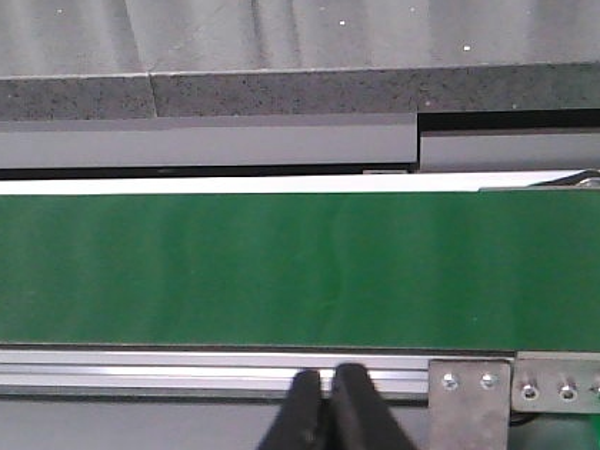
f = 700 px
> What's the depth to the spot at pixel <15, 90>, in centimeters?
59.7 cm.
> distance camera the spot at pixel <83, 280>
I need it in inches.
14.1 in.
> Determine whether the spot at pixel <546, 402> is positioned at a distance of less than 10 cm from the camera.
No.
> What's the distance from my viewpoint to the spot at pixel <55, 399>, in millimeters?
389 mm.
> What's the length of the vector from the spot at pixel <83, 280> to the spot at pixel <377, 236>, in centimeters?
15.2 cm.
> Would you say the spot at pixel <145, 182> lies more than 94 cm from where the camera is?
No.
